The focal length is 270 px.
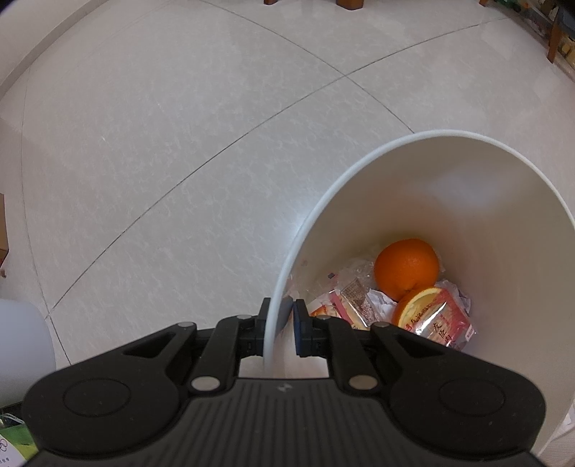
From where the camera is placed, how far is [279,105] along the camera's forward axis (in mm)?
430

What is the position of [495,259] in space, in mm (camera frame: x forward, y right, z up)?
(190, 193, -18)

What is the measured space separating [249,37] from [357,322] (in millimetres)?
622

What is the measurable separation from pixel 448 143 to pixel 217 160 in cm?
35.7

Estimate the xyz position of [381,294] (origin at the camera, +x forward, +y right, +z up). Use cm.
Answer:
(26.7, 10.3, -5.7)

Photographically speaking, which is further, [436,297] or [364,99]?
[364,99]

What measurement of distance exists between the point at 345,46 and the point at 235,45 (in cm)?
24.6

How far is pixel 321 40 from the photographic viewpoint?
476 mm

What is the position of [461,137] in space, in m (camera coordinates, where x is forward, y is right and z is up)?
(0.115, 0.096, 0.056)

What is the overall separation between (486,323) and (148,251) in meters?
0.460

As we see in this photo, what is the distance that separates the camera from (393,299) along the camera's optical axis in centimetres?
26.3

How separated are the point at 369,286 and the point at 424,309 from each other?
0.217ft

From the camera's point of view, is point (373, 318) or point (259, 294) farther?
point (259, 294)

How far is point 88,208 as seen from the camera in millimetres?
407

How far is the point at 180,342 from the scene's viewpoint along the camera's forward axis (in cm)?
7.7

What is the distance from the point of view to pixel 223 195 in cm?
39.5

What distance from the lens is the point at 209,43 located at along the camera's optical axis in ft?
1.619

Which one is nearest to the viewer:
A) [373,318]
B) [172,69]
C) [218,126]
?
[373,318]

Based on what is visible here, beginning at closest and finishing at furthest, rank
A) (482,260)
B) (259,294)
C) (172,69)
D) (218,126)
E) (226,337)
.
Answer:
1. (226,337)
2. (482,260)
3. (259,294)
4. (218,126)
5. (172,69)

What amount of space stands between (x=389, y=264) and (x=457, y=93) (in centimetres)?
47.2

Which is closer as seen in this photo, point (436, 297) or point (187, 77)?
point (436, 297)

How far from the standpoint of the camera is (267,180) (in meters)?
0.396

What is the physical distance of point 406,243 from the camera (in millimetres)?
259
